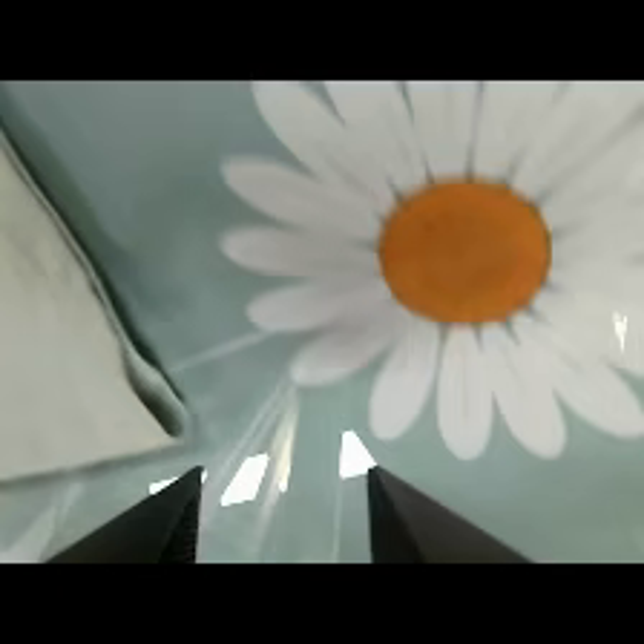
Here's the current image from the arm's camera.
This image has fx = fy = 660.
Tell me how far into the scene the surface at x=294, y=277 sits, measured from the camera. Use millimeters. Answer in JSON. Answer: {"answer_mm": 185}
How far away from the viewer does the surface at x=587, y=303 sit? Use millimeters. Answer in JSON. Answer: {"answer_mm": 159}
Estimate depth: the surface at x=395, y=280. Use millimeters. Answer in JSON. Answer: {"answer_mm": 174}
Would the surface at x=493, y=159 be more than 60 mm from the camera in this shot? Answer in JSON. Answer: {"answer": true}
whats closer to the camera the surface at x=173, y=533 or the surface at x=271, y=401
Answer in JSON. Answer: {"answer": "surface at x=173, y=533"}
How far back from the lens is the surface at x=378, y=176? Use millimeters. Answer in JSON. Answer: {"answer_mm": 160}
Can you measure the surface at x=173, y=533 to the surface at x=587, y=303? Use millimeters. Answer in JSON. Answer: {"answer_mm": 114}
